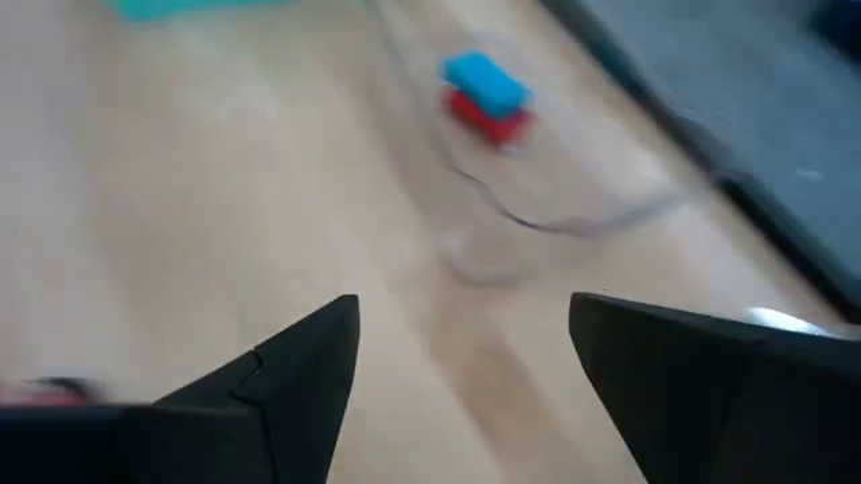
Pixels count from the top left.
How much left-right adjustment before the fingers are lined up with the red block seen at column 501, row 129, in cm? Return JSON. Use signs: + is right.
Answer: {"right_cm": 4.4}
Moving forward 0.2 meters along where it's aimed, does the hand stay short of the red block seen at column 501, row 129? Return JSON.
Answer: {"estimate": true}
